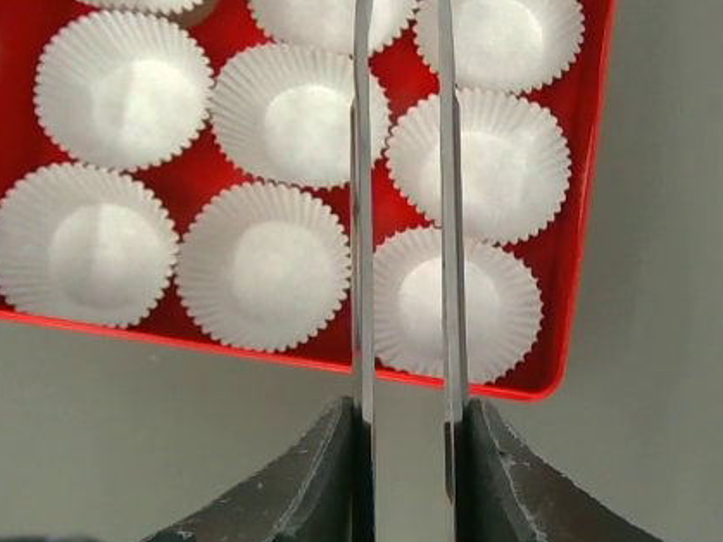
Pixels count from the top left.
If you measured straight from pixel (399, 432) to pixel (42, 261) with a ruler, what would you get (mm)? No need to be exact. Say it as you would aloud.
One hundred seventy-nine millimetres
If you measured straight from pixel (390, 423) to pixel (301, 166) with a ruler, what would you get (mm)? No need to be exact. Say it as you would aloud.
One hundred twenty-three millimetres
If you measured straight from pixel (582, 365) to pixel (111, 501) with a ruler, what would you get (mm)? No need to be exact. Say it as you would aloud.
Two hundred twenty-seven millimetres
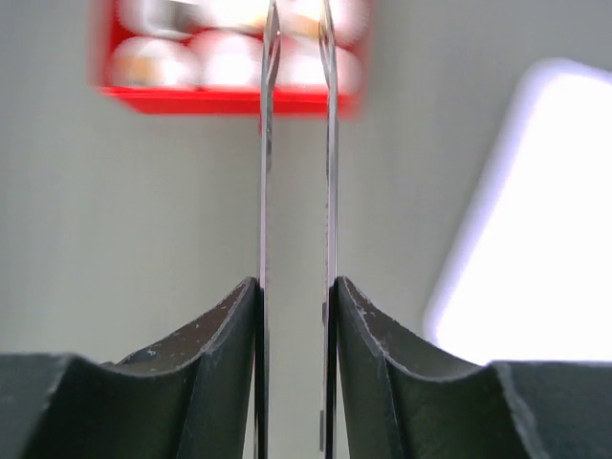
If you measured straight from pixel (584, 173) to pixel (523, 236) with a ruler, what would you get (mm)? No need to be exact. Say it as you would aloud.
Eighty-three millimetres
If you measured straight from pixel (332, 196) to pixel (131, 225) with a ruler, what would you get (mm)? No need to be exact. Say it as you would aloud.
Two hundred twenty-four millimetres
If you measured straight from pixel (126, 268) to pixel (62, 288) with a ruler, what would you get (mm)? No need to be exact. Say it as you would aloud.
Eighty-two millimetres
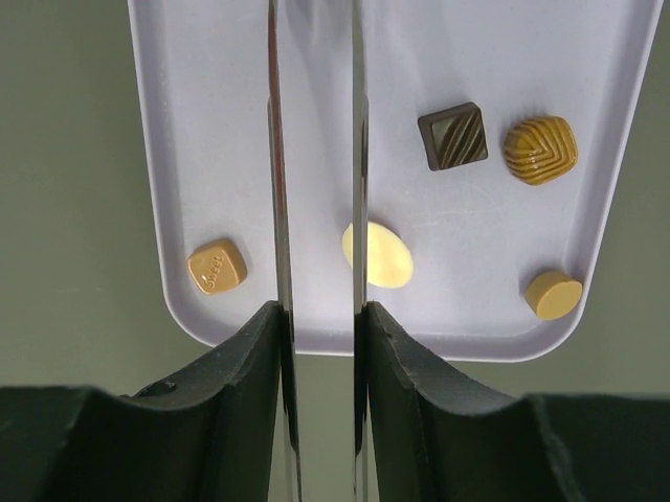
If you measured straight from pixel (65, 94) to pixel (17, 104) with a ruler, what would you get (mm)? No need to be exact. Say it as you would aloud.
Twenty-six millimetres
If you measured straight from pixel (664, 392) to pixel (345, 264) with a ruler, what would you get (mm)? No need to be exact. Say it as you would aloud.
Two hundred seven millimetres
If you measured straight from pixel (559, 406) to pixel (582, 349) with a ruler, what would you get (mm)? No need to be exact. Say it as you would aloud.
Two hundred forty millimetres
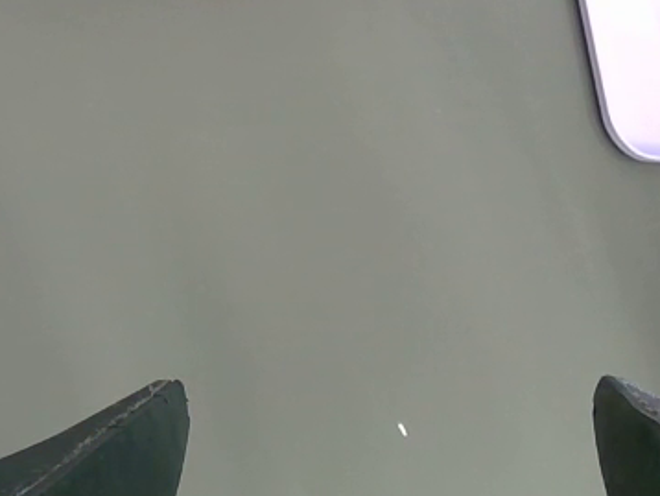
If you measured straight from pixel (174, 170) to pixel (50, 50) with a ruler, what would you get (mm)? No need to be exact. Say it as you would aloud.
Eighty-five millimetres
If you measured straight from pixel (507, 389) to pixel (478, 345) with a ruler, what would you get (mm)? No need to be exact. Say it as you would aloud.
Thirty-three millimetres
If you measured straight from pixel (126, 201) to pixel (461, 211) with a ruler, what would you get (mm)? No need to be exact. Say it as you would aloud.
Two hundred two millimetres
